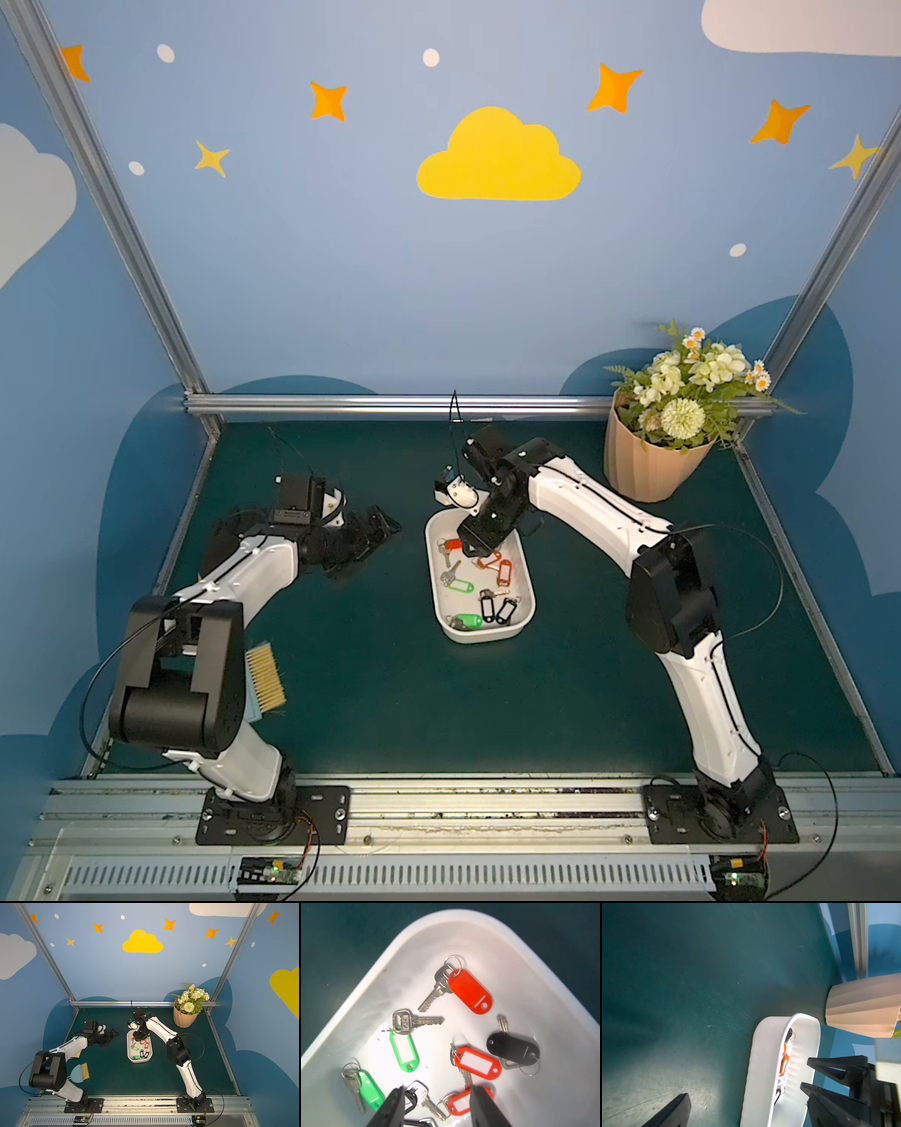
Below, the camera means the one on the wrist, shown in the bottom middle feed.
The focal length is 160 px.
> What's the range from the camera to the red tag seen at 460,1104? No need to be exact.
170 mm
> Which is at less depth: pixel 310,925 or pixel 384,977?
Pixel 384,977
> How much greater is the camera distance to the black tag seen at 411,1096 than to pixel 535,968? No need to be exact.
68 mm
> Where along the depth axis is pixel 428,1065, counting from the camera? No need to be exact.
168 mm
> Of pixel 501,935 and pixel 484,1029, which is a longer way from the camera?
Pixel 484,1029
